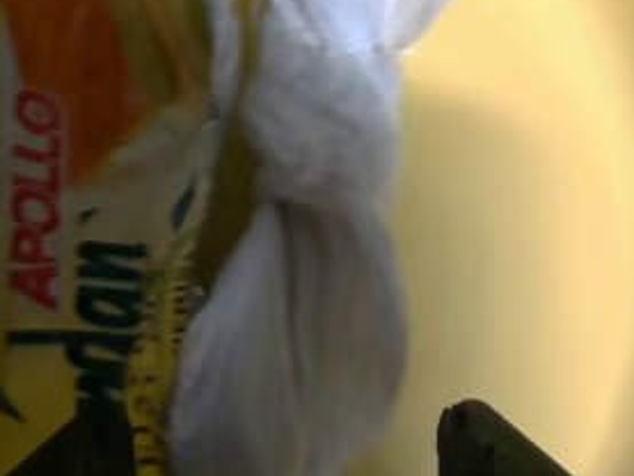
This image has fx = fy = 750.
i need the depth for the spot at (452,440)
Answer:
8.8 cm
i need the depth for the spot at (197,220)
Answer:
11.0 cm
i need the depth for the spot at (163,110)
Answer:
11.1 cm
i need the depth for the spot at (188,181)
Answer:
11.0 cm
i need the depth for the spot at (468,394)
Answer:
12.5 cm
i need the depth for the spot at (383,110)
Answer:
10.9 cm
